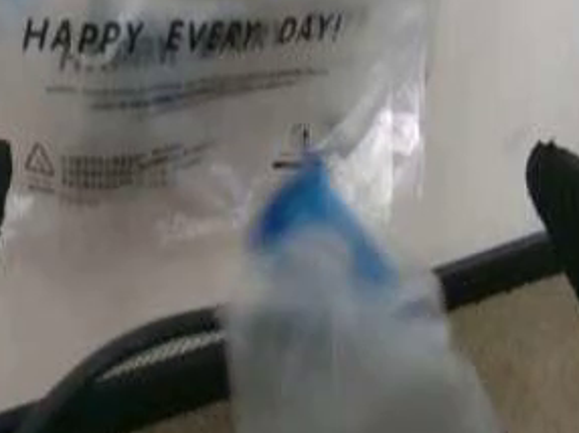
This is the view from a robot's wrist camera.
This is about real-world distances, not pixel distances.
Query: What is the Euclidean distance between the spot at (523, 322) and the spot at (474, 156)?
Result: approximately 17.7 centimeters
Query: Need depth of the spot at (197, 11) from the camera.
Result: approximately 40.2 centimeters
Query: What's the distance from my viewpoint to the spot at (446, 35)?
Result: approximately 56.9 centimeters
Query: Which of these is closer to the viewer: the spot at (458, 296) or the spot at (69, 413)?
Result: the spot at (69, 413)
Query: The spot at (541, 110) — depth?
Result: approximately 67.6 centimeters
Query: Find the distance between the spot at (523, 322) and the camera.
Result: approximately 75.4 centimeters
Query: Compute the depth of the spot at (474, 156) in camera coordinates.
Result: approximately 65.7 centimeters
